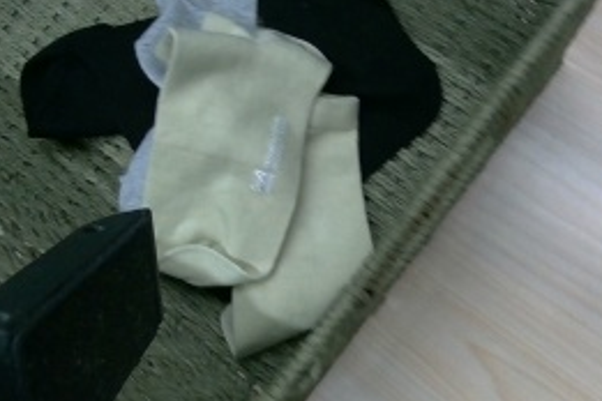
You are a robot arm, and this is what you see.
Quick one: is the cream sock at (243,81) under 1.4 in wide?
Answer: No.
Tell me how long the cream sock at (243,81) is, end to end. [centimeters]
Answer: Estimated 13 cm.
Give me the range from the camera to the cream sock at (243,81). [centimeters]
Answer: Looks like 25 cm.
